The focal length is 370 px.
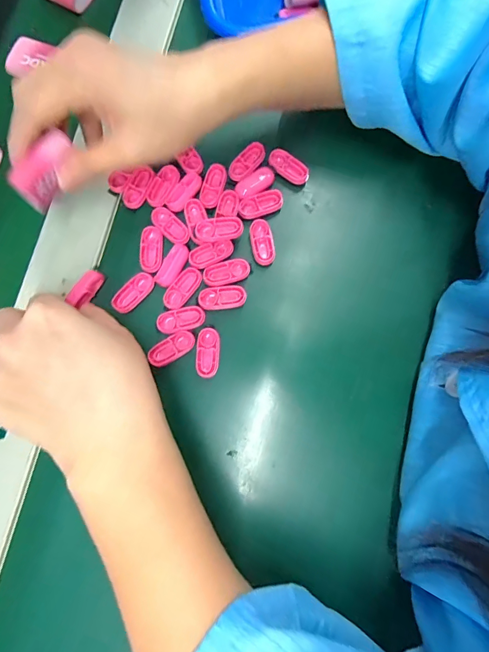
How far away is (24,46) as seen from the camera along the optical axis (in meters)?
0.298

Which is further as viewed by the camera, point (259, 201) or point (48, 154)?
point (259, 201)

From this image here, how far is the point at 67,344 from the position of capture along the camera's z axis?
193mm

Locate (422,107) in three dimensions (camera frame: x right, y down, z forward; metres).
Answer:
(0.121, -0.148, 0.239)

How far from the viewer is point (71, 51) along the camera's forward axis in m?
0.181

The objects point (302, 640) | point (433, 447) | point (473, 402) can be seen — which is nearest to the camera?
point (302, 640)

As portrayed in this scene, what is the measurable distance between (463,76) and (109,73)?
20.2 cm

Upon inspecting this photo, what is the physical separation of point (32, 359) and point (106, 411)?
45mm

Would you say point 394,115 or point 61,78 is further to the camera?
point 394,115

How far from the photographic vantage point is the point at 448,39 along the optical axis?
0.679 ft

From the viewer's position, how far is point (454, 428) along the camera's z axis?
0.222m

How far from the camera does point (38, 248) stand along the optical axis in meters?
0.289

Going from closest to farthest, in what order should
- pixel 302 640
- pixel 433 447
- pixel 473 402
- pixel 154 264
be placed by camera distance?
pixel 302 640, pixel 473 402, pixel 433 447, pixel 154 264

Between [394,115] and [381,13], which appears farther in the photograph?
[394,115]

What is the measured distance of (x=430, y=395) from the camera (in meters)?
0.249

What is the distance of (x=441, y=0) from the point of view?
0.658 ft

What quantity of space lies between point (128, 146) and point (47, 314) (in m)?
0.108

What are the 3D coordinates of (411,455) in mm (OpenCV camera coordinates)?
(111, 84, 250)

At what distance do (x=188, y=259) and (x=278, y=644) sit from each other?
8.61 inches

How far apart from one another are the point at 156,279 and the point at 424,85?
218 mm

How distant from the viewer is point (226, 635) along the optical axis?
17.2 cm

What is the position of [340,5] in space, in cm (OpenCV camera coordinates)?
(5.7, -19.2, 20.8)

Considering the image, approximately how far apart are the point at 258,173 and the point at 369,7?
0.118 metres
